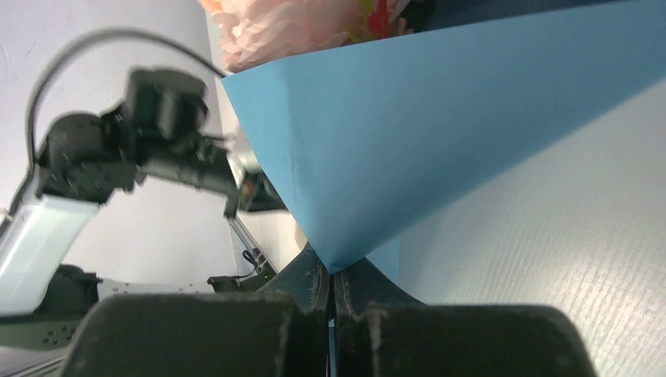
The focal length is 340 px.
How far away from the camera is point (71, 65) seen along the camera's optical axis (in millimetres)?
629

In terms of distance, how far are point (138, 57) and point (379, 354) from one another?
0.818 meters

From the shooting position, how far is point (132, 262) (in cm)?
84.2

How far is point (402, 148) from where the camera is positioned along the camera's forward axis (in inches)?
4.03

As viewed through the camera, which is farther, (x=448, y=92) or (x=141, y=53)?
(x=141, y=53)

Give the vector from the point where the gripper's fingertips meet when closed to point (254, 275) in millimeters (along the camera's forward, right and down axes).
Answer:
(574, -173, 168)

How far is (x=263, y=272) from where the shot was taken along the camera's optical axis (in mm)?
709

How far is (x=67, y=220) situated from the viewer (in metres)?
0.337

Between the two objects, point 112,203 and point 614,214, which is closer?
point 614,214

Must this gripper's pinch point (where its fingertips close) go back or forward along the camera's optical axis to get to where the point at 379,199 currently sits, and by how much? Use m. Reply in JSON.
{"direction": "back", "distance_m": 0.046}

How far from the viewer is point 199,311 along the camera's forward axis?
0.104ft

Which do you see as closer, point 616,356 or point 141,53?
point 616,356

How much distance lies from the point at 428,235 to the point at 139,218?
2.511 feet

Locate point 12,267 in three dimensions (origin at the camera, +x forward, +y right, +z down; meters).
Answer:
(0.337, -0.325, 0.079)

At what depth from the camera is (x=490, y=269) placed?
0.780 feet

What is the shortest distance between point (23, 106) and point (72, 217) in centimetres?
45.2

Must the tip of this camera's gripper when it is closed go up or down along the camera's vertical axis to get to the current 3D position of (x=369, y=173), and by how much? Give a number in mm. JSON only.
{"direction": "up", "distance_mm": 21}

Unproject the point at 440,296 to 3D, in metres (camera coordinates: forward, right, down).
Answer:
(0.286, 0.088, 0.091)

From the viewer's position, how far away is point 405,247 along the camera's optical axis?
1.016ft

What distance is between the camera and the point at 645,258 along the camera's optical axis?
0.160m

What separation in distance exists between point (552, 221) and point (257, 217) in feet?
1.954

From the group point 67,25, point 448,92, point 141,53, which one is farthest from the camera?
point 141,53

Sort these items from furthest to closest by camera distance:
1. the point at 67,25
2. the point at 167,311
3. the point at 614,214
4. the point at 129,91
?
the point at 67,25 → the point at 129,91 → the point at 614,214 → the point at 167,311

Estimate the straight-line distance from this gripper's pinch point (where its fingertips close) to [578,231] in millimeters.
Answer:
137

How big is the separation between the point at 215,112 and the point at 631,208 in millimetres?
789

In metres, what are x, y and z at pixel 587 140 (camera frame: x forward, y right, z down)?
(0.167, 0.125, -0.024)

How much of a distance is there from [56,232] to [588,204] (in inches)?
17.63
